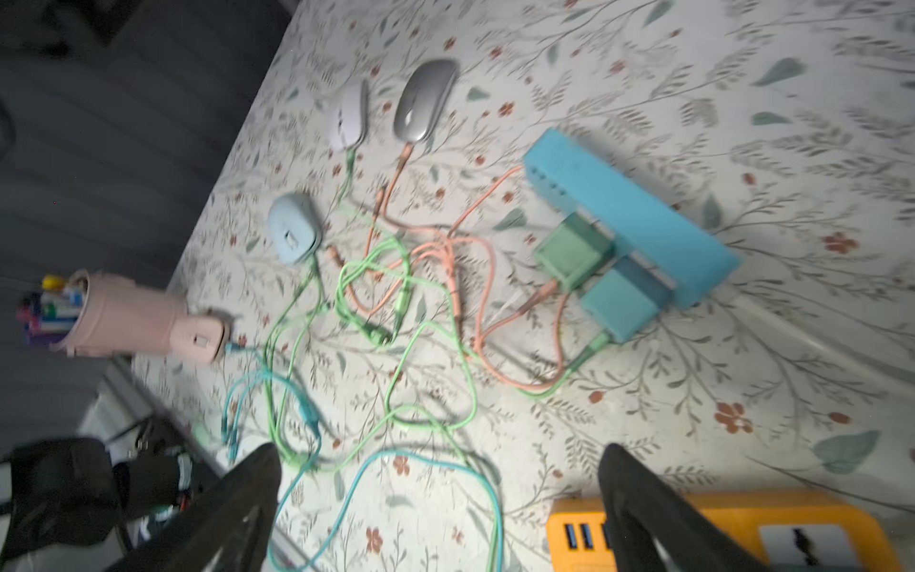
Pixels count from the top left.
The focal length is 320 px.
How long is the grey mouse, measured along its longest visible side in millimetres? Leave out the unit. 107
